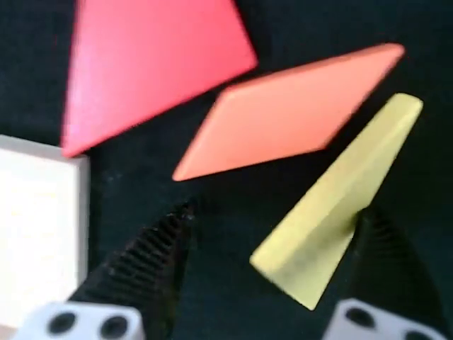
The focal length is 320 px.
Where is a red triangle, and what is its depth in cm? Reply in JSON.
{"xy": [149, 64], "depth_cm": 9.0}
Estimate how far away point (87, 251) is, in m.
0.133
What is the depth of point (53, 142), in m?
0.111
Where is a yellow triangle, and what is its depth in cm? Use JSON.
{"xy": [337, 205], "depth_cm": 9.5}
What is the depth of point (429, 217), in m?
0.120
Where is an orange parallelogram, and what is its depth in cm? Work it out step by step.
Position in the image: (290, 110)
Edges: (277, 71), (299, 154)
Size in pixels = √((299 − 277)² + (154 − 71)²) = 86 px
Actual size ≈ 2.8 cm
Depth = focal length × actual size / size in pixels = 320 × 2.8 / 86 = 10.4 cm
